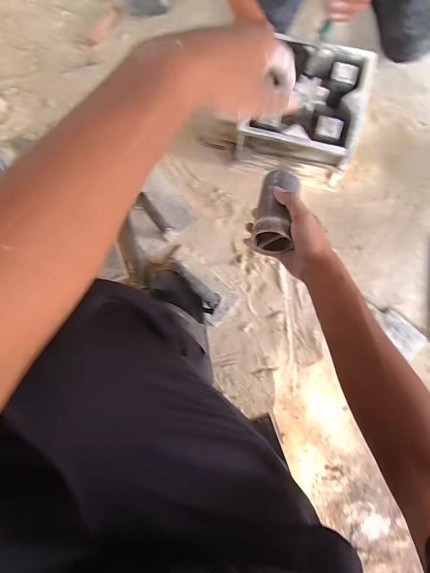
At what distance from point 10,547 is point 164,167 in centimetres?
67.9

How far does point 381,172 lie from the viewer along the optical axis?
0.717m

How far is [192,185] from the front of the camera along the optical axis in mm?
743

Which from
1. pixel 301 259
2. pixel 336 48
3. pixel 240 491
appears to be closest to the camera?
pixel 240 491

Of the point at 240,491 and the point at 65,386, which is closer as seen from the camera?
the point at 65,386

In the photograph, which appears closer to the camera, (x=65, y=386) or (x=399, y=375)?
(x=65, y=386)

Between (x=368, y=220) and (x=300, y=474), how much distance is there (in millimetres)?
558

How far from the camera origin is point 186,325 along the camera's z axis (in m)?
0.647

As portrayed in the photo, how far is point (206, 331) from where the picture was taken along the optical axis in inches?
27.53

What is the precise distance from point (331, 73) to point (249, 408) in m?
0.693

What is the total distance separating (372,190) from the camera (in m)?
0.713

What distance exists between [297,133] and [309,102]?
0.230 feet

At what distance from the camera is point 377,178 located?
2.348 ft

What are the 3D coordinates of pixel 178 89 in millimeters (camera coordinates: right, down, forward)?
(-23, -123, 202)

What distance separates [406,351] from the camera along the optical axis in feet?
2.184

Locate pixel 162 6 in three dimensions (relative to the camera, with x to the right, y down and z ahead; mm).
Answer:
(-130, -695, 800)

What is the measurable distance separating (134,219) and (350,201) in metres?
0.487

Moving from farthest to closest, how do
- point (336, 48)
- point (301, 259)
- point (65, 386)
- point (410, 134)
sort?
point (410, 134)
point (336, 48)
point (301, 259)
point (65, 386)

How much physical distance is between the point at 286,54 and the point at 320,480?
0.725m

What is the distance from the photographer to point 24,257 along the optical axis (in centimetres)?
15.5

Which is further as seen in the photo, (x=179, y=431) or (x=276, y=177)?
(x=276, y=177)

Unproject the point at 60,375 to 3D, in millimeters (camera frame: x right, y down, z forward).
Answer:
(-105, 61, 218)

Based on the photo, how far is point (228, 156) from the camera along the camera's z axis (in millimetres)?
690
